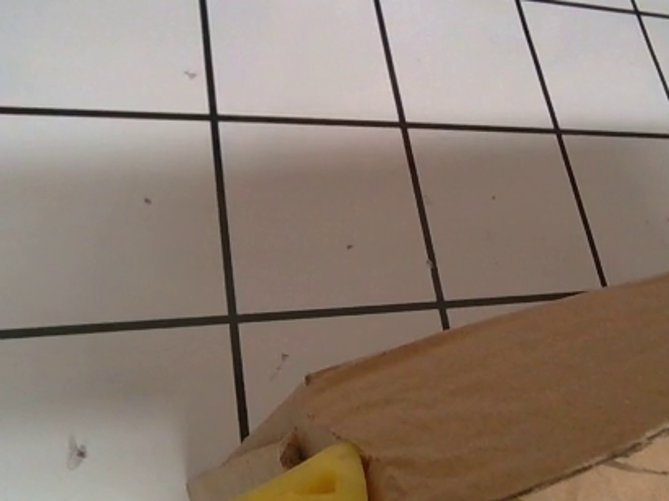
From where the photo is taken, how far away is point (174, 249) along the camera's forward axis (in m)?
0.28

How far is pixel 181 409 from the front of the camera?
0.26 metres

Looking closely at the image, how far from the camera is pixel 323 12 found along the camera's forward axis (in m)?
0.36

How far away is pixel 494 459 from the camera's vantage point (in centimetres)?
8.5

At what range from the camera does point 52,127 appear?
286 mm

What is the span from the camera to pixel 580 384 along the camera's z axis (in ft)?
0.36

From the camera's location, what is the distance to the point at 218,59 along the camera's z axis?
0.32 metres

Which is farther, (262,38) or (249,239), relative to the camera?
(262,38)

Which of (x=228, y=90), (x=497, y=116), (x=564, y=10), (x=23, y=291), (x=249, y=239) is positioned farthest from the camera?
(x=564, y=10)

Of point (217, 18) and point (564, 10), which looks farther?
point (564, 10)

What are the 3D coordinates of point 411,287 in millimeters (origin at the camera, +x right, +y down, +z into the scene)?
(37, 17, 307)

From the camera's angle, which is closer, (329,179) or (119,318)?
(119,318)

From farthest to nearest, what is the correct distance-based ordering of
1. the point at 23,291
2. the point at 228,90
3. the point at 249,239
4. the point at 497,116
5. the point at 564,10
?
1. the point at 564,10
2. the point at 497,116
3. the point at 228,90
4. the point at 249,239
5. the point at 23,291

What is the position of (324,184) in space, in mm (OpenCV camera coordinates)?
(-5, -32, 315)

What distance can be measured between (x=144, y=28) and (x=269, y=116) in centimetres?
7.5

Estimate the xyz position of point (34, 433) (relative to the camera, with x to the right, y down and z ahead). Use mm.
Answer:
(-110, 67, 239)

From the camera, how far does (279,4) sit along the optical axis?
349 mm

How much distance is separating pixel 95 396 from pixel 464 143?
223 mm

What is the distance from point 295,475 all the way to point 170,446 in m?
0.18

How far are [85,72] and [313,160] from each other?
11.3 centimetres

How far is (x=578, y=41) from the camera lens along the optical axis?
0.41 meters

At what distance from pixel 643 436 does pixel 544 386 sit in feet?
0.06
